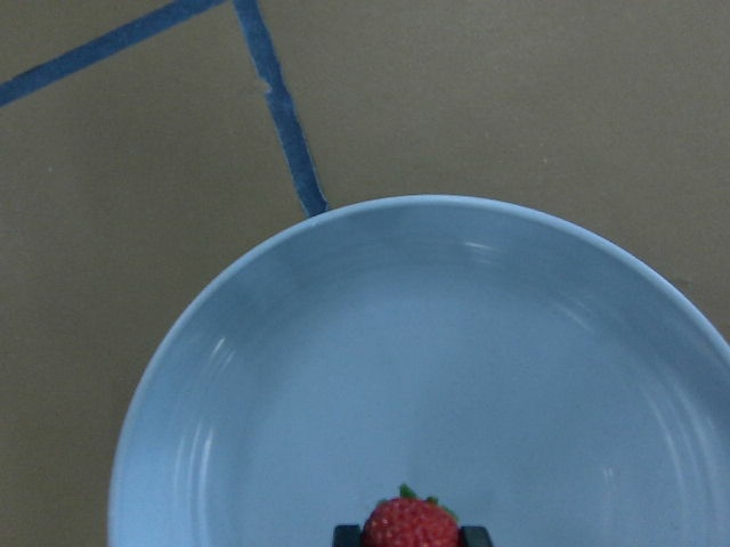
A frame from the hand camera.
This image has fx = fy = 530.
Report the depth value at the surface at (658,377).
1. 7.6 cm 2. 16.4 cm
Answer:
2
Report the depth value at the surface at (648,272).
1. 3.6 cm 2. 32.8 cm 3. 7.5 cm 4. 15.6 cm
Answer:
4
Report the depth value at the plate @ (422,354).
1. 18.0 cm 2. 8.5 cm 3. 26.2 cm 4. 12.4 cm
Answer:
1
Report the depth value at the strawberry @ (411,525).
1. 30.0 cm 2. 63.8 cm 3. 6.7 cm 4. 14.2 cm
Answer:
4
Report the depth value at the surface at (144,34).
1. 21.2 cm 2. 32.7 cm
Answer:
1
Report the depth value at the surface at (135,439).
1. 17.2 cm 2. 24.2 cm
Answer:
1
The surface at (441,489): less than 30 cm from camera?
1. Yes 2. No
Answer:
1
